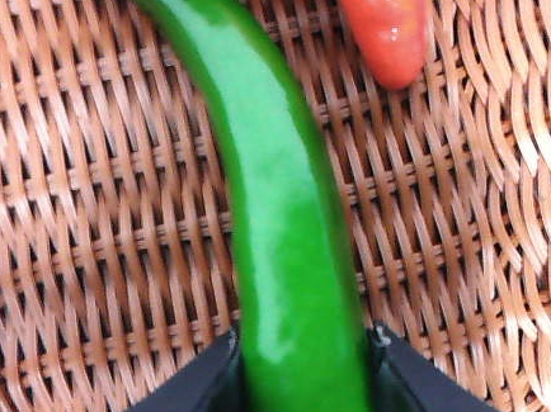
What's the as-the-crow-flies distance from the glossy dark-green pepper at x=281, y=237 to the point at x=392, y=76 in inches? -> 2.3 inches.
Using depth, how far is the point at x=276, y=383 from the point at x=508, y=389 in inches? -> 2.9 inches.
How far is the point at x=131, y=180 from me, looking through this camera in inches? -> 6.0 inches.
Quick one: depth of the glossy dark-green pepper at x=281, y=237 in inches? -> 4.3 inches.
